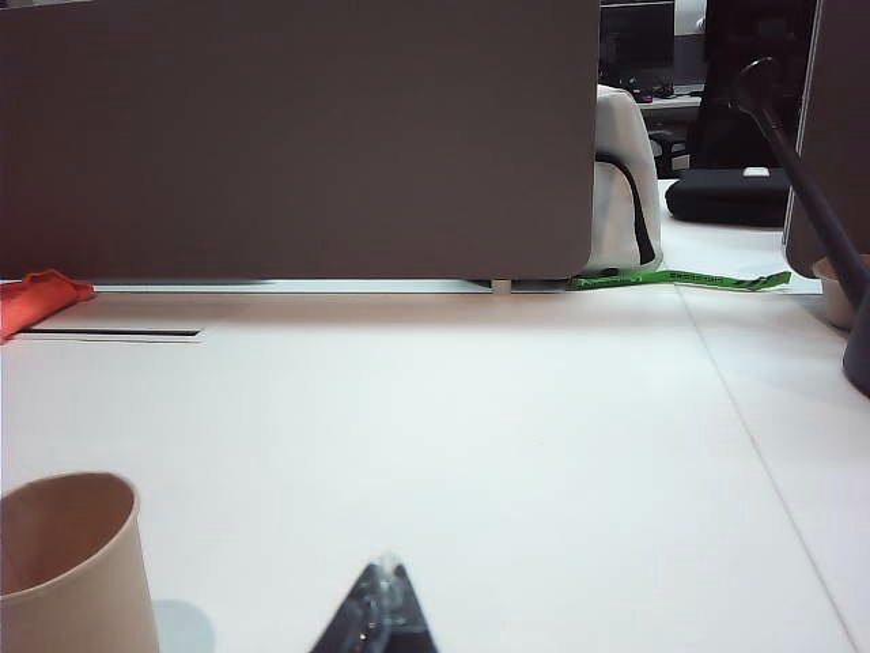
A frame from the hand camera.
Euclidean distance to the paper cup at pixel x=74, y=597 from fingertips (meters) = 0.19
